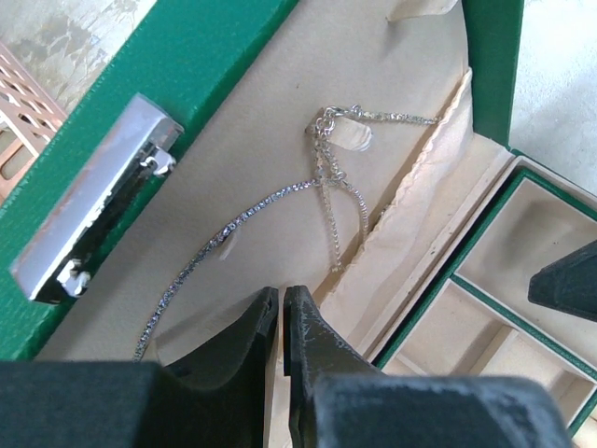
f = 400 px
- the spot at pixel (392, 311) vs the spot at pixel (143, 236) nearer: the spot at pixel (143, 236)
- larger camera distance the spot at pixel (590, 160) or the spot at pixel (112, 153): the spot at pixel (590, 160)
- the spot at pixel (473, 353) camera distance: 8 inches
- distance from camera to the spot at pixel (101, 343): 4 inches
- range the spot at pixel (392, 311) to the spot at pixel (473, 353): 2 inches
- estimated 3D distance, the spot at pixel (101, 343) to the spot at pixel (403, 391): 3 inches
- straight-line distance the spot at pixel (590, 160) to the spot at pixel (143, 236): 11 inches
